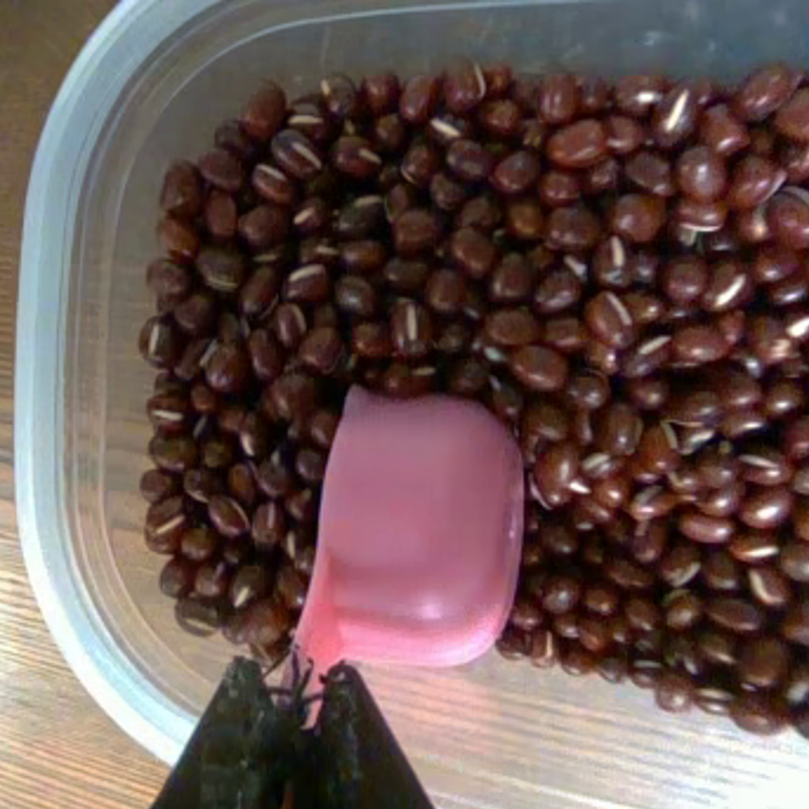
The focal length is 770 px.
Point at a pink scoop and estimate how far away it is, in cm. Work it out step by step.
Position in the image: (421, 508)
Edges: (396, 661), (444, 396)
Apparent size = √((444 - 396)² + (661 - 396)²) = 269 px
Actual size ≈ 3.9 cm
Depth = focal length × actual size / apparent size = 770 × 3.9 / 269 = 11.2 cm
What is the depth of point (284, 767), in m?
0.07
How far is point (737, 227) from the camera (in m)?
0.10
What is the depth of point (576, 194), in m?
0.11
